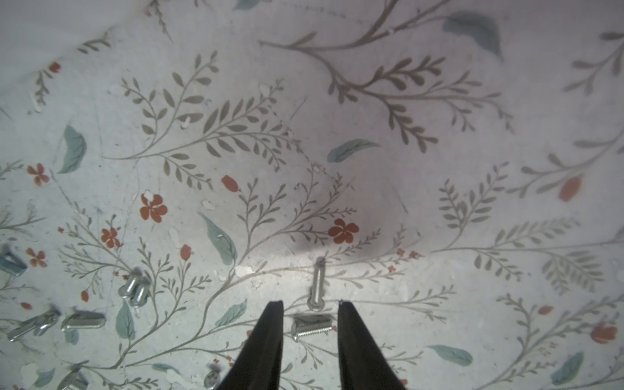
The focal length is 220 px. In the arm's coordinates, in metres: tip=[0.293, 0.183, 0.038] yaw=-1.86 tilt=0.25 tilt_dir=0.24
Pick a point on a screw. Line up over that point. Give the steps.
Screw: pixel (315, 301)
Where the gripper would land: (316, 274)
Gap right in the picture: about 0.000 m
Gap up in the picture: about -0.017 m
Picture right, in the arm's axes = (cos(yaw), sin(yaw)) = (cos(-1.86), sin(-1.86)) = (-0.285, -0.958)
Picture up, in the arm's axes = (-sin(yaw), cos(yaw)) = (0.958, -0.285)
Move = gap right * picture right + gap up * picture up = 0.000 * (-0.285, -0.958) + (-0.017) * (0.958, -0.285) = (-0.016, 0.005) m
Goal = tip + move = (0.293, 0.183) + (-0.016, 0.005) = (0.277, 0.188) m
Length of the move = sqrt((-0.016)^2 + 0.005^2) = 0.017 m
Lined up before the move (within 0.02 m)? 0.017 < 0.02, so yes
